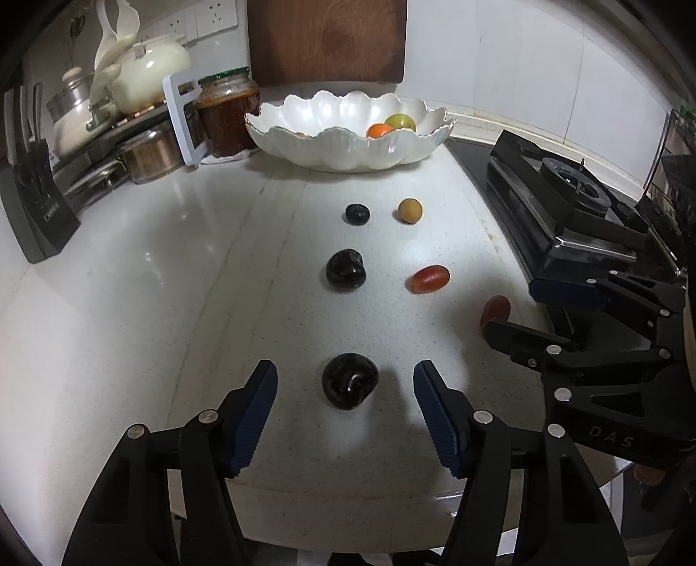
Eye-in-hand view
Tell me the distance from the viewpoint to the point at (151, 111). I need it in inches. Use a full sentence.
The camera is separated from the point at (151, 111) by 9.7 inches.
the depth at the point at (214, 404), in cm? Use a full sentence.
From where the picture was taken, the point at (214, 404) is about 13.6 centimetres away.
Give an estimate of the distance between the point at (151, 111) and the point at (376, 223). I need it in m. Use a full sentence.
A straight line from the point at (151, 111) to the point at (376, 223) would be 0.380 metres long.
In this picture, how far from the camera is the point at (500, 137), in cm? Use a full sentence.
In this image, the depth of the point at (500, 137) is roughly 29.4 centimetres.
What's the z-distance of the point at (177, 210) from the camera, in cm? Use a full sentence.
From where the picture was taken, the point at (177, 210) is about 27.3 centimetres away.
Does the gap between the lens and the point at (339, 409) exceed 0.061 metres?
yes
